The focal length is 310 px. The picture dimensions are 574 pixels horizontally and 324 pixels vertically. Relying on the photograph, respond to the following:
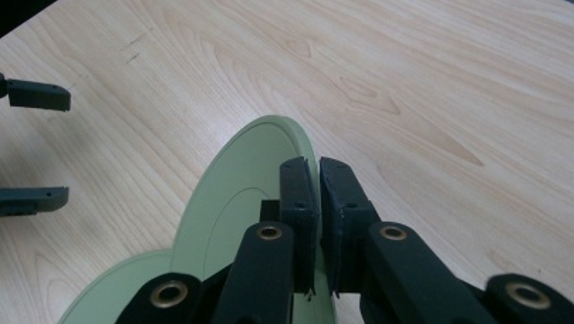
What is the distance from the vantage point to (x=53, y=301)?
0.226 meters

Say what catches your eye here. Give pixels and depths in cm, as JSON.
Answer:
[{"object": "flat plate", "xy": [118, 292], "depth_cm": 21.7}]

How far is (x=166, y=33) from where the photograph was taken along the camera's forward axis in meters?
0.331

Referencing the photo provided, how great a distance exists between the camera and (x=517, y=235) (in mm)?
205

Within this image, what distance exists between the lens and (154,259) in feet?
0.733

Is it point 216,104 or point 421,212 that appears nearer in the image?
point 421,212

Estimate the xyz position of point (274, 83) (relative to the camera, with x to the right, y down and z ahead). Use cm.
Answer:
(-1.1, -7.2, 28.4)

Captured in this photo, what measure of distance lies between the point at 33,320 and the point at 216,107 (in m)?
0.213

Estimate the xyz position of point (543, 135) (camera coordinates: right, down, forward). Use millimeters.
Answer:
(192, -20, 231)

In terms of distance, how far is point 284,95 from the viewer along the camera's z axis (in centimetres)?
27.7

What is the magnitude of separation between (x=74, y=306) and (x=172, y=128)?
0.154 metres

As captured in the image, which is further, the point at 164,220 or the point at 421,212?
the point at 164,220

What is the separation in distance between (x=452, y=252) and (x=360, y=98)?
5.41 inches

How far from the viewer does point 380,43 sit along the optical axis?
0.942 feet

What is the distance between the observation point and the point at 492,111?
0.799 feet

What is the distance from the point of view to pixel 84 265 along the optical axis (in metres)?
0.235

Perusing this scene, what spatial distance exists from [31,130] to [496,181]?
1.348ft

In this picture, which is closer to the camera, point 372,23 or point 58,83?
point 372,23
